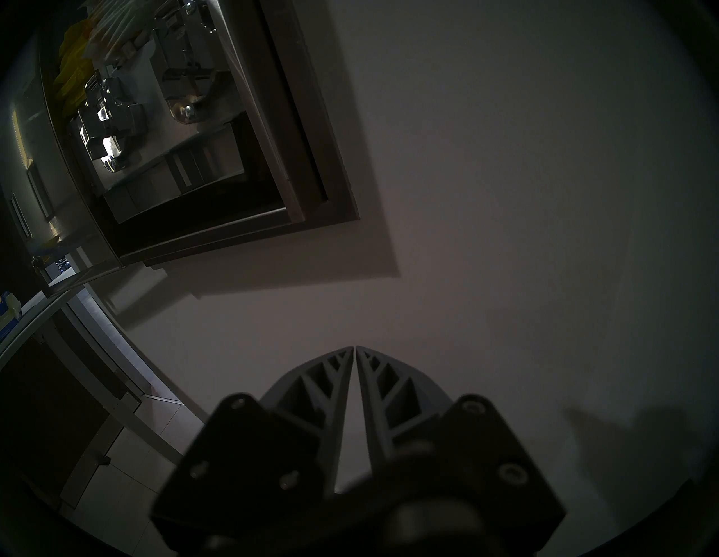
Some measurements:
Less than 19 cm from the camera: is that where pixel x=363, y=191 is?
no
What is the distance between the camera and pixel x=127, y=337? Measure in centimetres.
around 54.5 cm
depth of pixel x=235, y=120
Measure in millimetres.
around 197 mm
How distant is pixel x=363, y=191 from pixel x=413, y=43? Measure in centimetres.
around 12.1 cm
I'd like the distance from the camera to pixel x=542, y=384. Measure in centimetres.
around 31.2 cm
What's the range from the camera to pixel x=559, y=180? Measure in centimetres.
around 19.6 cm
